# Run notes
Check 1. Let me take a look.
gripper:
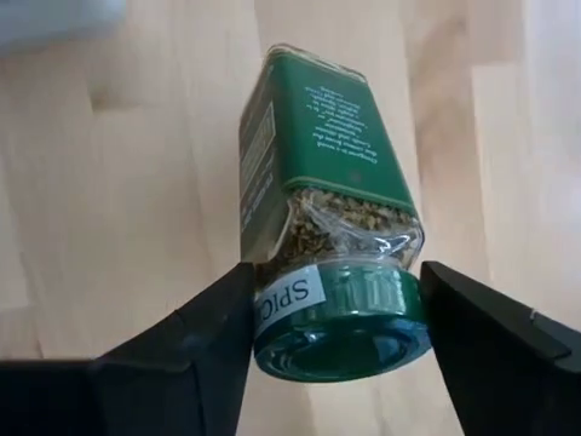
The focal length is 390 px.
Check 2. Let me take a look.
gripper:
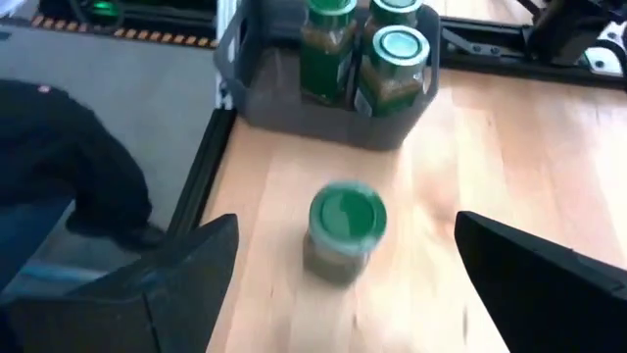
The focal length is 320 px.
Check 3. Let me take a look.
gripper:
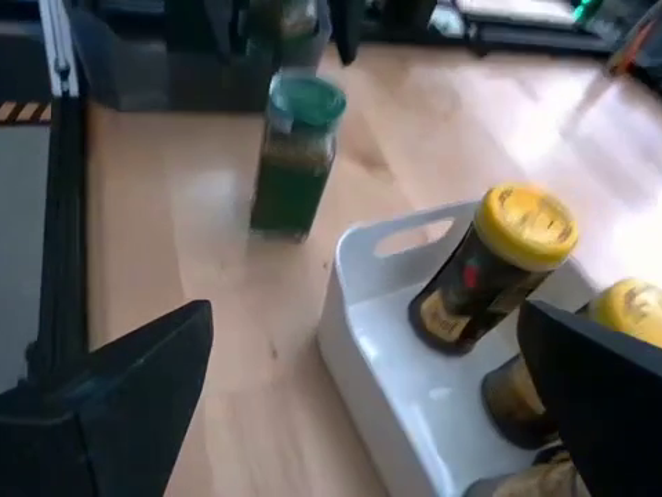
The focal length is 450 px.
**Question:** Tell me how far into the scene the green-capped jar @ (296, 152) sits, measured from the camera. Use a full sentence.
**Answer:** In camera coordinates, the green-capped jar @ (296, 152) has a depth of 24.8 cm.

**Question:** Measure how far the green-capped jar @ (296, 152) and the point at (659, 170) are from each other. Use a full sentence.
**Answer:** Measured in 3D, the distance from the green-capped jar @ (296, 152) to the point at (659, 170) is 46.6 cm.

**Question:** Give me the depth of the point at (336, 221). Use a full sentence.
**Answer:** The distance from the camera to the point at (336, 221) is 34.1 cm.

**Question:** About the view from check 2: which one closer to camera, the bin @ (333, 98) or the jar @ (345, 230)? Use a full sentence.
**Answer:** Of the bin @ (333, 98) and the jar @ (345, 230), the lower depth value goes to the jar.

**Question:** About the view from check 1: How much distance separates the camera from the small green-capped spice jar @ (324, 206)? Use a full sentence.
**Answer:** The distance between the camera and the small green-capped spice jar @ (324, 206) comes out to 9.6 cm.

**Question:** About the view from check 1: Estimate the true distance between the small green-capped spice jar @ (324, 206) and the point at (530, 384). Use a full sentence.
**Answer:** The segment joining the small green-capped spice jar @ (324, 206) and the point at (530, 384) has a length of 5.4 cm.

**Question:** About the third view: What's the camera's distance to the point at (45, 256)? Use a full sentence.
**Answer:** In camera coordinates, the point at (45, 256) has a depth of 26.8 cm.

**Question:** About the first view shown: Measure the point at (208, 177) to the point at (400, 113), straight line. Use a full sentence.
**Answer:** Measured point to point, the point at (208, 177) and the point at (400, 113) are 12.8 cm apart.

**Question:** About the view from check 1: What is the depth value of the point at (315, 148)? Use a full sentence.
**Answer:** The depth of the point at (315, 148) is 10.8 cm.

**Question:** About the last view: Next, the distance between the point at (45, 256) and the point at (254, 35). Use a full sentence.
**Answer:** From the point at (45, 256) to the point at (254, 35) it is 21.8 cm.

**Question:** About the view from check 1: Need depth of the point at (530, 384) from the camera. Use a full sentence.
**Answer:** The distance between the camera and the point at (530, 384) comes out to 6.2 cm.

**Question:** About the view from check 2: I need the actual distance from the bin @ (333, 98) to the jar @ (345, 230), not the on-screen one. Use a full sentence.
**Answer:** The vector from the bin @ (333, 98) to the jar @ (345, 230) has a length of 19.0 cm.

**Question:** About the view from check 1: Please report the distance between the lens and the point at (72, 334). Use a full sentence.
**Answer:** The distance between the lens and the point at (72, 334) is 21.5 cm.

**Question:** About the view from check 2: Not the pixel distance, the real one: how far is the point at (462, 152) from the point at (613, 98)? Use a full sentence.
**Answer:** The distance of the point at (462, 152) from the point at (613, 98) is about 21.1 cm.

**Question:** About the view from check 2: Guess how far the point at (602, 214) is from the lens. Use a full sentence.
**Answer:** The point at (602, 214) has a depth from the camera of 29.8 cm.

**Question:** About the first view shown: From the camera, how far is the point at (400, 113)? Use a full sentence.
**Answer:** The range from the camera to the point at (400, 113) is 25.1 cm.

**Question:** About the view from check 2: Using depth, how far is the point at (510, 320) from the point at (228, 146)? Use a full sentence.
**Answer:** Taking depth into account, the point at (510, 320) and the point at (228, 146) are 28.7 cm apart.

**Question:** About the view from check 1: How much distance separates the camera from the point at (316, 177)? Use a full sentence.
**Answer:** In camera coordinates, the point at (316, 177) has a depth of 10.1 cm.

